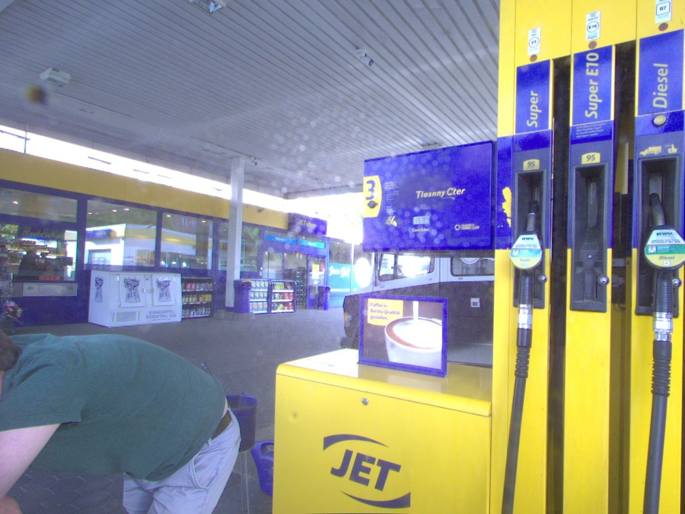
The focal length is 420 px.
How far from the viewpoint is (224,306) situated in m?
13.2

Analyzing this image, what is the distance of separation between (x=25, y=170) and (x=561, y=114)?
1064 cm

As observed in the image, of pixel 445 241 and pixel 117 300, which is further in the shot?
pixel 117 300

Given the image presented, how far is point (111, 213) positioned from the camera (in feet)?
42.9

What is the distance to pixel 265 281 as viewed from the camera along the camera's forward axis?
14.1 m

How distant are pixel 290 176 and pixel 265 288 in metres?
3.82

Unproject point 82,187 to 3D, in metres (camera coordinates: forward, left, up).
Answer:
(9.86, 5.94, 1.51)

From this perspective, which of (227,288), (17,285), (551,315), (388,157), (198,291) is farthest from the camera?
(227,288)

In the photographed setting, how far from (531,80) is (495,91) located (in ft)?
0.33

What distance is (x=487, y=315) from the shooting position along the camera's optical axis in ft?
17.0

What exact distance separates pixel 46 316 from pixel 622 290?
11.0 metres

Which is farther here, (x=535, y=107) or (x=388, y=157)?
(x=388, y=157)

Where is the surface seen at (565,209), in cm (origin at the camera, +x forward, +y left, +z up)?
(133, -71, 15)

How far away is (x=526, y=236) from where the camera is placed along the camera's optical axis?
113 cm

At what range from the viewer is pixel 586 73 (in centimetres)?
108

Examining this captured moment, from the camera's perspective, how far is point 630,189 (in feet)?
3.40

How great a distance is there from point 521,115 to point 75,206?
43.6ft

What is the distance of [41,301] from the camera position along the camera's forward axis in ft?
30.4

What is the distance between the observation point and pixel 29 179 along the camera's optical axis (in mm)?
9028

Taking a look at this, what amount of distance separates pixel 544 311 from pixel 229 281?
31.8 ft

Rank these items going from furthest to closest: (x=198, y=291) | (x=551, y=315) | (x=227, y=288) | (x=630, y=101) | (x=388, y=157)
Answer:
(x=227, y=288), (x=198, y=291), (x=551, y=315), (x=388, y=157), (x=630, y=101)

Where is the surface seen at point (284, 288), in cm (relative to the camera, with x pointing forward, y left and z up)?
(1492, 202, -109)

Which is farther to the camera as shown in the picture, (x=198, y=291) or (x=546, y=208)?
(x=198, y=291)
